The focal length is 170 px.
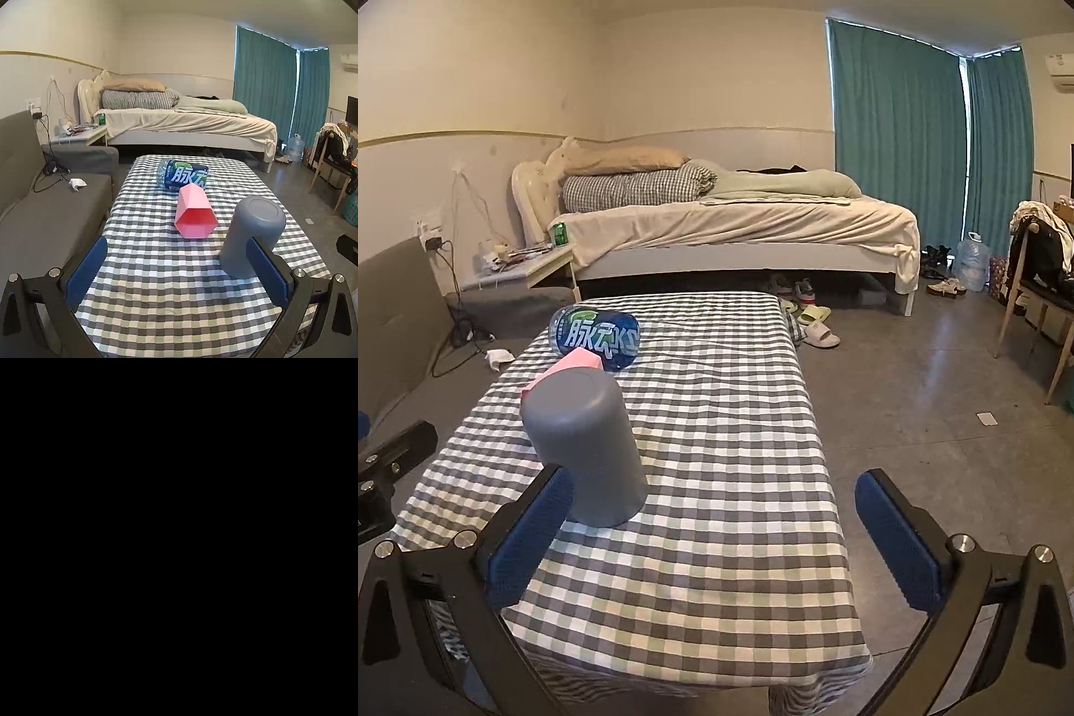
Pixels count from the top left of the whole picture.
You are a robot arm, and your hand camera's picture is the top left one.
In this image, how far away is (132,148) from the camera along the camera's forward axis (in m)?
1.943

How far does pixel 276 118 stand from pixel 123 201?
151.16 inches

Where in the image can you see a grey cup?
(251, 233)

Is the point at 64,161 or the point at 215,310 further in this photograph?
the point at 64,161

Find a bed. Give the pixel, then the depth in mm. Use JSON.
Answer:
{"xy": [182, 121], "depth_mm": 1596}

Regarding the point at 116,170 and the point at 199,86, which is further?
the point at 199,86

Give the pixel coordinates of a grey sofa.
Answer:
(12, 204)

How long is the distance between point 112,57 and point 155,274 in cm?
299.7

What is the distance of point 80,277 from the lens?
0.209 feet

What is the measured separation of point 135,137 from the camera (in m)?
1.605

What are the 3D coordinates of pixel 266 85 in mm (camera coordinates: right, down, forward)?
(1818, -1962, 2807)

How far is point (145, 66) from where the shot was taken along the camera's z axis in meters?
2.549

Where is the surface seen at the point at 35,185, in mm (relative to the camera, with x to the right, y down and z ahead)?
(-830, 23, 724)

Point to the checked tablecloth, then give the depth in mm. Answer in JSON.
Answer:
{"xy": [172, 275], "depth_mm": 201}

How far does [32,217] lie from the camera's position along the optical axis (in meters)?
0.506

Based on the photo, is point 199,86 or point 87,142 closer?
point 87,142

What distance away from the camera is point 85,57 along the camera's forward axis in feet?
4.388

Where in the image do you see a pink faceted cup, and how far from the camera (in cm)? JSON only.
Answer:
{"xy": [195, 215], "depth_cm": 24.8}

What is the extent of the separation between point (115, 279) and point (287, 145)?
3296mm

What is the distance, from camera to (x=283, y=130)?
323.5cm

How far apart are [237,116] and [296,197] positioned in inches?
40.61

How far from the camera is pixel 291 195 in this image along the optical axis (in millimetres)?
1431

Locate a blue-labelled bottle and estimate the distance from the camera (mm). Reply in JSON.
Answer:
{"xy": [182, 175], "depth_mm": 364}
